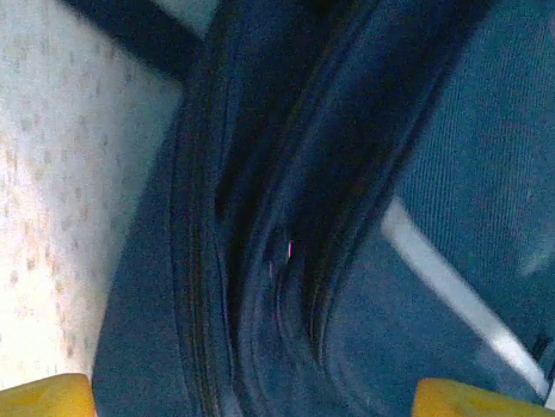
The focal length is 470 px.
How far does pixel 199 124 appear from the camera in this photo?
134mm

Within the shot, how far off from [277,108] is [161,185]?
44 millimetres

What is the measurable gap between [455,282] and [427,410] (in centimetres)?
9.8

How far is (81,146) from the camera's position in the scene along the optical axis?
0.167m

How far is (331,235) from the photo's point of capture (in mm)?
143

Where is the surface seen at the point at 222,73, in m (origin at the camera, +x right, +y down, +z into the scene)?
(-0.016, -0.039, 0.136)

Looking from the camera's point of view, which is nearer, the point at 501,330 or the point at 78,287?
the point at 78,287

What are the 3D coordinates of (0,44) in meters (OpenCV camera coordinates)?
(-0.090, -0.053, 0.147)

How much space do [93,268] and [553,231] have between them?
0.683ft

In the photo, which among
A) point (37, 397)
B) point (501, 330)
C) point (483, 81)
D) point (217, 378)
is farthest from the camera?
point (501, 330)

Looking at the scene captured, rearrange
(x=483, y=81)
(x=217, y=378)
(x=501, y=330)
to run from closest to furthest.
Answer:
(x=217, y=378) → (x=483, y=81) → (x=501, y=330)

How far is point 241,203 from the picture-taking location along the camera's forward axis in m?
0.143

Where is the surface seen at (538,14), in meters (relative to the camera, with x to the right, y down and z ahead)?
(0.095, -0.071, 0.179)

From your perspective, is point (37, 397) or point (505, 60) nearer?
point (37, 397)

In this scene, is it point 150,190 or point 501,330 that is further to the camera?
point 501,330

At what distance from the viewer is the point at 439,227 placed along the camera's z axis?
16.4 centimetres

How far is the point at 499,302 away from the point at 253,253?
0.125 meters

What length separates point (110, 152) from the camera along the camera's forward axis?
17.4 cm

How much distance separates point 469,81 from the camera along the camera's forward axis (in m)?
0.159

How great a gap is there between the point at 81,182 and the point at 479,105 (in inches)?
5.66

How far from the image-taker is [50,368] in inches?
6.63

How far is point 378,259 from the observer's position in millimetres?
147

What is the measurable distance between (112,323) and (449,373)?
133 mm
